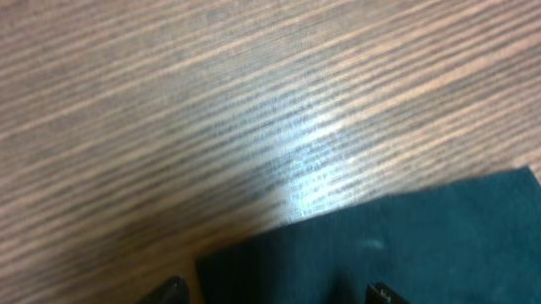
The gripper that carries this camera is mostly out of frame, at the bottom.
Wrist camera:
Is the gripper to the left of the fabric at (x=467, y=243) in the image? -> Yes.
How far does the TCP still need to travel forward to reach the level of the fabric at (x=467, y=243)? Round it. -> 3cm.
